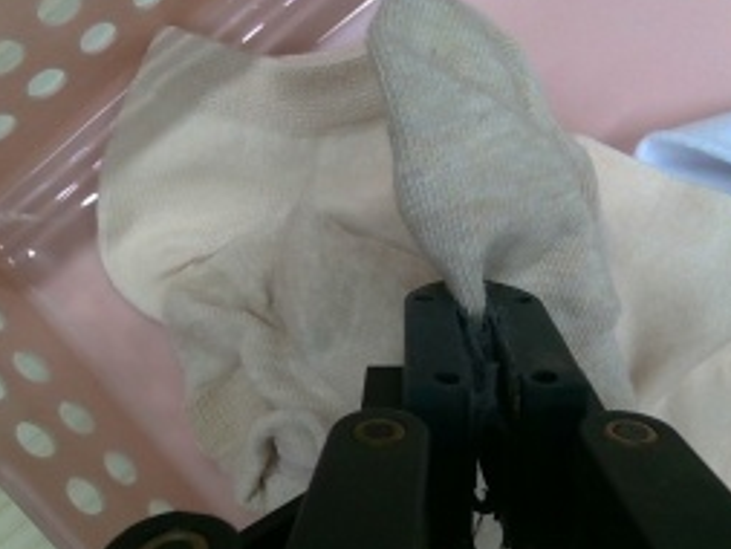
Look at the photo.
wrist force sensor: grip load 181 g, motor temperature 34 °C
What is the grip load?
The grip load is 181 g.
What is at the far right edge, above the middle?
It's a piece of light blue or white fabric.
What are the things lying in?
A pink plastic basket with holes
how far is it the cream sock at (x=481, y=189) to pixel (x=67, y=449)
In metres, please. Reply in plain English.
My estimate is 0.103 m.
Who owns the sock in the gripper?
I can't tell from the photo who owns it.
